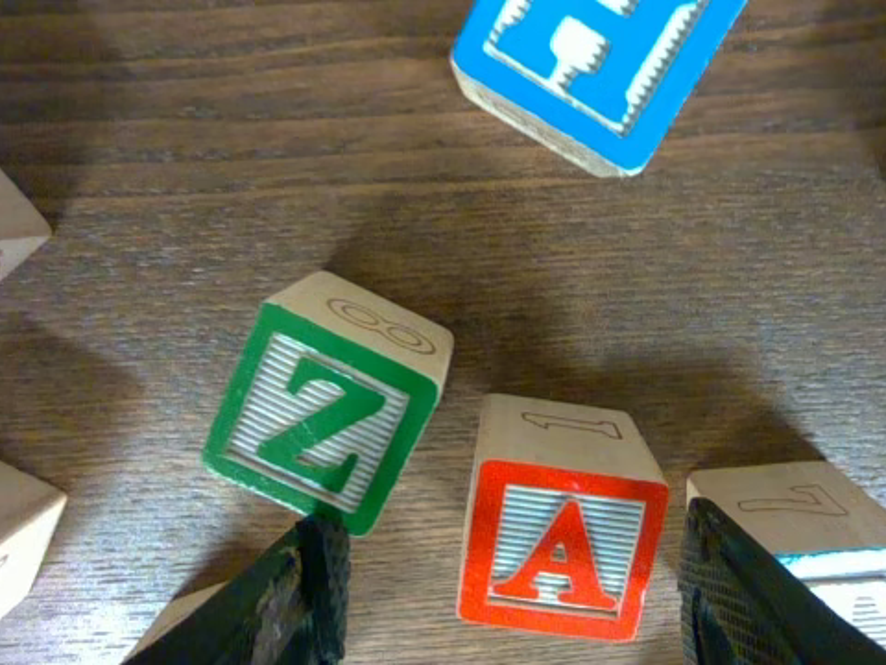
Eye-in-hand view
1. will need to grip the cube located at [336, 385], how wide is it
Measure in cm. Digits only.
2.9
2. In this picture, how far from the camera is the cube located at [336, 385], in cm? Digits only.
9.1
